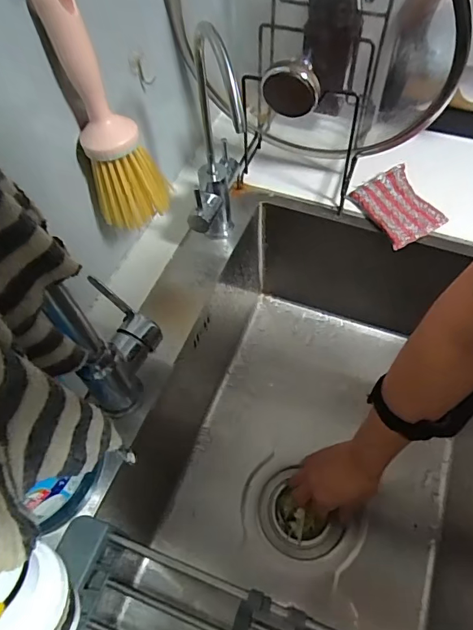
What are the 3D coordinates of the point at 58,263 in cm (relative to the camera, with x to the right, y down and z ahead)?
(-9.0, -2.6, 23.1)

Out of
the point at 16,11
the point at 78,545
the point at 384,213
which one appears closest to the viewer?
the point at 16,11

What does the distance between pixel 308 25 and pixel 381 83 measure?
5.99 inches

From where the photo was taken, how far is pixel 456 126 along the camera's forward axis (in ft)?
2.126

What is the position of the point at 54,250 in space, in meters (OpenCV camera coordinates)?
(-0.090, -0.032, 0.226)

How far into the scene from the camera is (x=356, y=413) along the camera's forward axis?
0.659 m

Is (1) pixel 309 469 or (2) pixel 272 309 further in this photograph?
(2) pixel 272 309

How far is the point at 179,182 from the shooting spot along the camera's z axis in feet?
2.088

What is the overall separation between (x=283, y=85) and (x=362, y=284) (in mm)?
336

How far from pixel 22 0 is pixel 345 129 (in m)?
0.484

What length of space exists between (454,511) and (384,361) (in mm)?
277

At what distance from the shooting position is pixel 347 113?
2.182 feet

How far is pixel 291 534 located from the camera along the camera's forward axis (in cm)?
57.1

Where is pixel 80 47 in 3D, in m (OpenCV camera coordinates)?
(-0.122, -0.209, 0.357)

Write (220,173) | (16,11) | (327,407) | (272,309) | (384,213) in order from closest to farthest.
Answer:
(16,11), (220,173), (384,213), (327,407), (272,309)

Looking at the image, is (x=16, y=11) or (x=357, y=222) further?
(x=357, y=222)

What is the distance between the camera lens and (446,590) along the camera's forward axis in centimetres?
67.5

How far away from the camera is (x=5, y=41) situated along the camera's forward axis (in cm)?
34.7

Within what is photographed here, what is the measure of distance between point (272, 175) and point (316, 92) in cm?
17.7

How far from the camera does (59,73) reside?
373 millimetres

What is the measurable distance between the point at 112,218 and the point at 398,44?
445 mm

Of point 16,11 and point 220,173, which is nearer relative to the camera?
point 16,11

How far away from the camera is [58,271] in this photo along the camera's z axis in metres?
0.232
